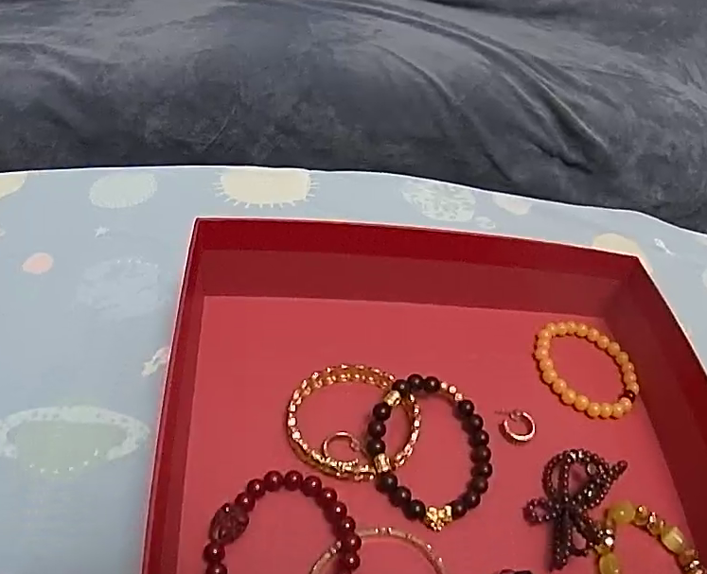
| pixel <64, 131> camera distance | 0.729 metres |
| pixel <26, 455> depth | 0.212 metres |
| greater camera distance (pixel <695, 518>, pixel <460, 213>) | pixel <460, 213> |
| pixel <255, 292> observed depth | 0.298 metres |
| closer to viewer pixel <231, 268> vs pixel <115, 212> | pixel <231, 268> |
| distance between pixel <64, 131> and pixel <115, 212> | 0.485 metres |
